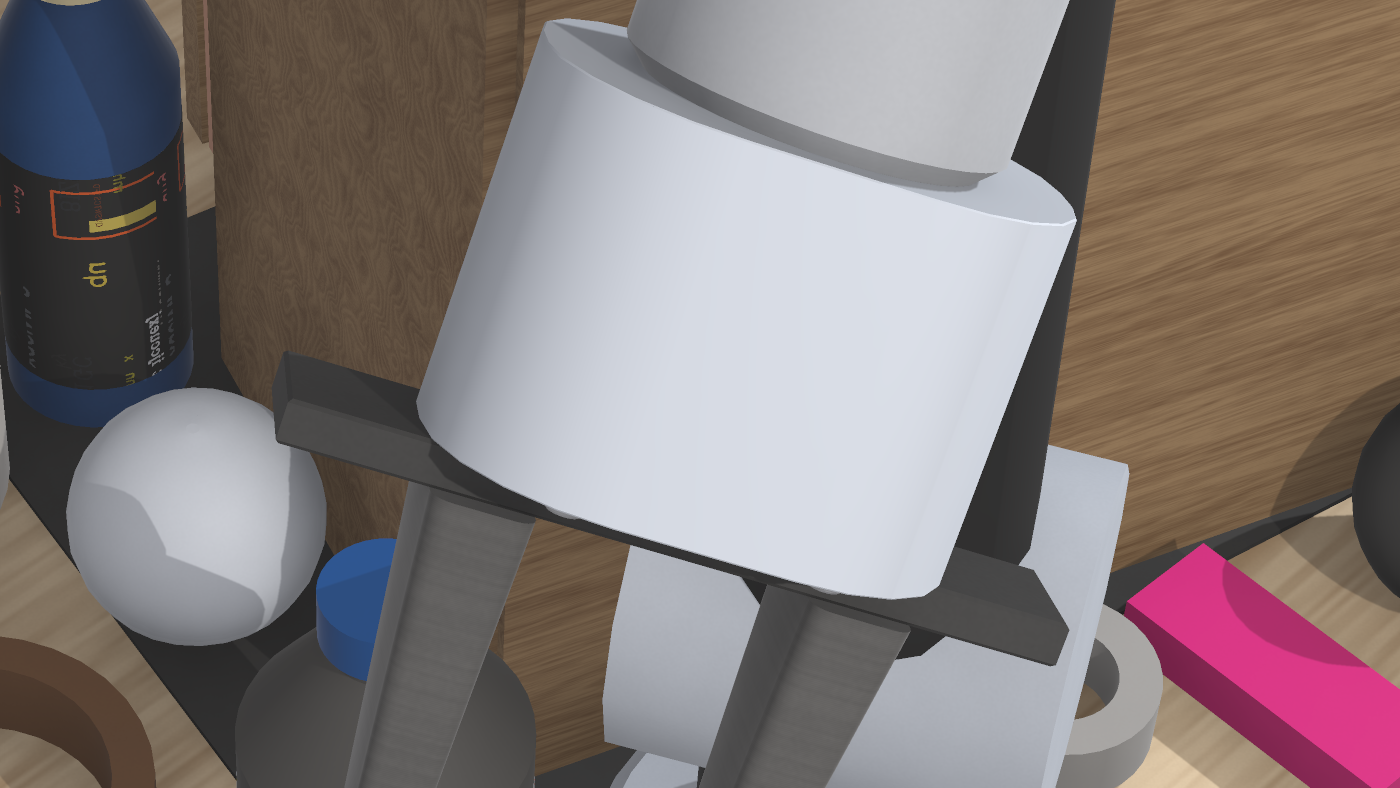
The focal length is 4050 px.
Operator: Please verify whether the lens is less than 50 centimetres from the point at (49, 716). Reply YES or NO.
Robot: NO
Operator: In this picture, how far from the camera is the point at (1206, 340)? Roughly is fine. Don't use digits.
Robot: One hundred four centimetres
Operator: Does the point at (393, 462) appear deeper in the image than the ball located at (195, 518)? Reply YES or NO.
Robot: NO
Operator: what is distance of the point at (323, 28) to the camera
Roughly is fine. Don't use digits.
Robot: Ninety-five centimetres
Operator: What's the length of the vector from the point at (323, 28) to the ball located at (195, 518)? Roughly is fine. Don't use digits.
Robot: Fourteen centimetres
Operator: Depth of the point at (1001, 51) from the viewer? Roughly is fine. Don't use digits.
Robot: Forty-eight centimetres
